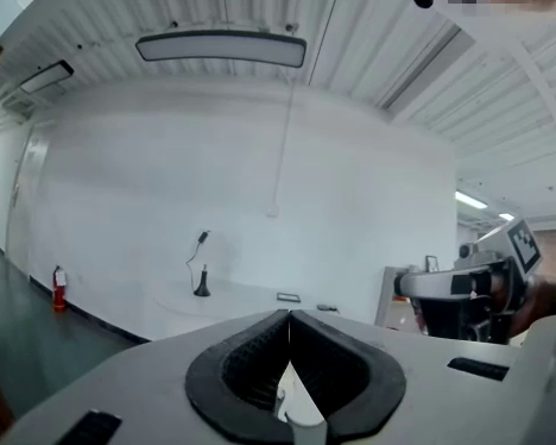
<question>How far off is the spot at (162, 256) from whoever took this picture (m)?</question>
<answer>It's about 1.275 metres away.</answer>
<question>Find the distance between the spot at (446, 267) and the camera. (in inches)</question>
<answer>55.8 inches, roughly.</answer>
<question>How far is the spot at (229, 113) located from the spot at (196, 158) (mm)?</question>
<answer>Just about 497 millimetres.</answer>
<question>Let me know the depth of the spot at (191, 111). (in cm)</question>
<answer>The camera is 139.0 centimetres from the spot at (191, 111).</answer>
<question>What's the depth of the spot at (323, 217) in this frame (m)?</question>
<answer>1.375 metres, roughly.</answer>
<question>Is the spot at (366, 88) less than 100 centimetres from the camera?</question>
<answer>Nope.</answer>
